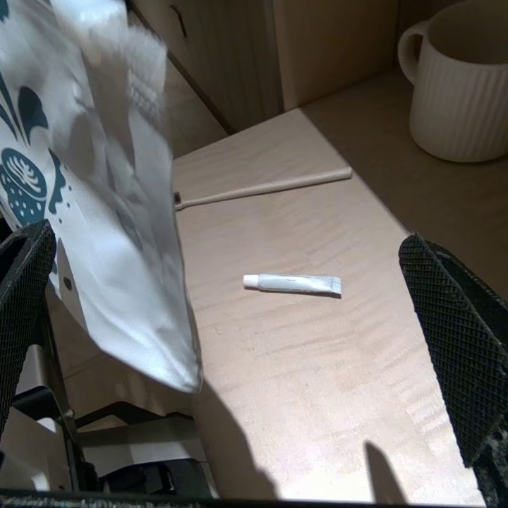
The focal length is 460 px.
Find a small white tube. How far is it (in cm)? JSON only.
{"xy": [293, 283], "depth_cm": 35.9}
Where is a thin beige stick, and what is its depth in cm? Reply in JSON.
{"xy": [262, 188], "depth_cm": 42.6}
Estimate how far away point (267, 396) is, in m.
0.322
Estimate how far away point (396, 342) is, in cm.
32.0
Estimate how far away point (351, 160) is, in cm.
42.6
